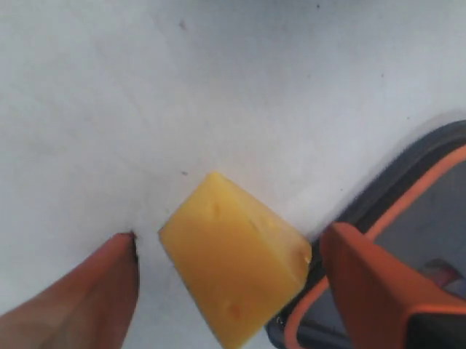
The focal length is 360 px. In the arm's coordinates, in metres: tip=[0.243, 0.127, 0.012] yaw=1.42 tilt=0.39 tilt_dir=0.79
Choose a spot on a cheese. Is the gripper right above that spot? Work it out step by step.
Cheese: at (240, 258)
Spot straight below the gripper: (236, 259)
Gap right in the image ≈ -0.002 m
Gap up in the image ≈ 0.010 m
Image right, in the arm's axes = (cos(yaw), sin(yaw)) = (cos(1.42), sin(1.42)) = (0.150, 0.989)
Image up, in the arm's axes = (-sin(yaw), cos(yaw)) = (-0.989, 0.150)
Move = gap right × image right + gap up × image up = -0.002 × (0.150, 0.989) + 0.010 × (-0.989, 0.150) = (-0.010, 0.000) m
New position = tip + move = (0.243, 0.127) + (-0.010, 0.000) = (0.233, 0.127) m
Distance to move = √((-0.010)² + 0.000²) = 0.010 m
Lined up (within 0.02 m)? 0.010 < 0.02, so yes
